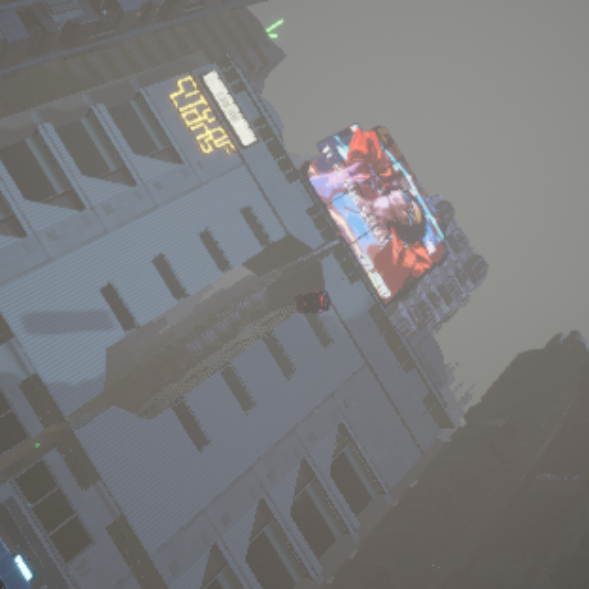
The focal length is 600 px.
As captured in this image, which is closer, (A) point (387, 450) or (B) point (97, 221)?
(B) point (97, 221)

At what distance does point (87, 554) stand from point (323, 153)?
49.2 meters

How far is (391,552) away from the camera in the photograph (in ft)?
214

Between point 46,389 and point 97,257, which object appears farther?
point 97,257

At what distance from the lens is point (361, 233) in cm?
7267

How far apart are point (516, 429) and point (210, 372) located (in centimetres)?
4142

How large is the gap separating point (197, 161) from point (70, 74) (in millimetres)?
24701

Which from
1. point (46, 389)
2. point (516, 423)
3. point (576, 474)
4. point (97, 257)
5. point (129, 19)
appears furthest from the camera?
point (516, 423)

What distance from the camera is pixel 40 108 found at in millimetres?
56876

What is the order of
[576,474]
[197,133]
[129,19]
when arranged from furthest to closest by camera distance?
[576,474] > [197,133] > [129,19]

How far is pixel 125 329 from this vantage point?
54.1 metres

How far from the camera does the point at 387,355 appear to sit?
231ft

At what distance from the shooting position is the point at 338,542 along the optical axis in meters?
64.8

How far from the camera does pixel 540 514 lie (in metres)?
62.8

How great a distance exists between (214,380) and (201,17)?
137ft

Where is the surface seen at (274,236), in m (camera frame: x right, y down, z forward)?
(-2.47, -6.44, 65.61)

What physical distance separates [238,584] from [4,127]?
47.3 m

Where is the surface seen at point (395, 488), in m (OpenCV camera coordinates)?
(10.78, 21.29, 70.52)

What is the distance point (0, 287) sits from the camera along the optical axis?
48.5m

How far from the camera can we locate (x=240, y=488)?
5669cm

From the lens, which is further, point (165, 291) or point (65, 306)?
point (165, 291)

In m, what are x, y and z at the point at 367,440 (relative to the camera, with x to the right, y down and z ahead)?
(7.24, 15.18, 66.07)

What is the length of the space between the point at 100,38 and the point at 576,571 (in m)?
62.4
